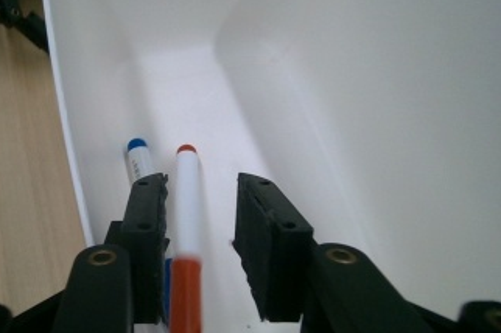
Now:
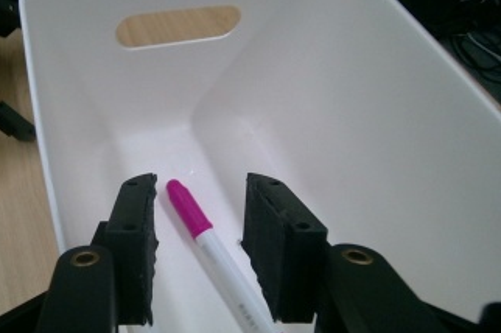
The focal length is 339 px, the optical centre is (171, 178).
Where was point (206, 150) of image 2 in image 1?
[229, 74]
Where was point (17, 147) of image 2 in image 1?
[45, 62]
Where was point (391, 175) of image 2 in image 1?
[418, 86]
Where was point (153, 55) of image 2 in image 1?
out of view
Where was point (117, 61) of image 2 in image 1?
out of view
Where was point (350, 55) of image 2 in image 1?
out of view
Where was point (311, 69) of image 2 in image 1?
out of view
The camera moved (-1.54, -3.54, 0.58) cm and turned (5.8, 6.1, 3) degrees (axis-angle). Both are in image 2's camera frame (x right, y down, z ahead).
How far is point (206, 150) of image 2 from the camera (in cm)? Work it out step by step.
In image 1: (229, 74)
Lens distortion: small
With the camera's turn undone = (229, 74) rotated by (-5.8, -6.1, -3) degrees = (187, 110)
Disparity in y = 110 - 150 = -40 px
Pixels from centre = 110 - 178 = -68 px
Depth = (focal length * move down - pixels from centre * move ahead) / disparity = (339 * (-3.54) - (-68) * 0.58) / (-40) = (-1200.06 - (-39.44)) / (-40) = -1160.62 / (-40) = 29.0 cm
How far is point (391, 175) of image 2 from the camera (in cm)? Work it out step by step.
In image 1: (418, 86)
Lens distortion: small
With the camera's turn undone = (418, 86) rotated by (-5.8, -6.1, -3) degrees = (358, 116)
Disparity in y = 116 - 175 = -59 px
Pixels from centre = 116 - 178 = -62 px
Depth = (focal length * move down - pixels from centre * move ahead) / disparity = (339 * (-3.54) - (-62) * 0.58) / (-59) = (-1200.06 - (-35.96)) / (-59) = -1164.1 / (-59) = 19.7 cm
